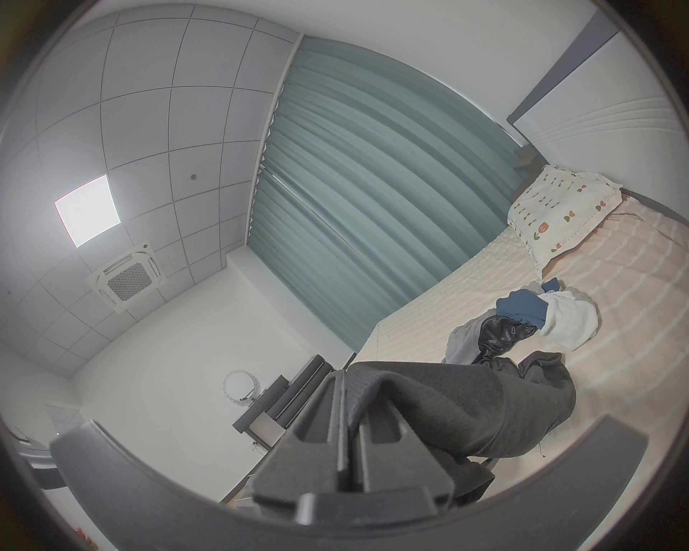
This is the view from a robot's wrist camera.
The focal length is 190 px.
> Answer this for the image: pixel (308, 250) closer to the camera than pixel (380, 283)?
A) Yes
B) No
B
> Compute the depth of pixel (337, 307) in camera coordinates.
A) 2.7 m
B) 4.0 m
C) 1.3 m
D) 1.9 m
A
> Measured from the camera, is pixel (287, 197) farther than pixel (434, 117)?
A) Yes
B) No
A
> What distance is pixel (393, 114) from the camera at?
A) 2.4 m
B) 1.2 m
B
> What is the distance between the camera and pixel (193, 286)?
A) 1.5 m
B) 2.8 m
B
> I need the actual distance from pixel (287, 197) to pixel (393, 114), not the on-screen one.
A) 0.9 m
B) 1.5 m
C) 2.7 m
B
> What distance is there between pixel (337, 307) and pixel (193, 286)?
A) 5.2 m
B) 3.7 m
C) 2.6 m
C
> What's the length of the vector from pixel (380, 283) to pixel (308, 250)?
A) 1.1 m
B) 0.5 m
A
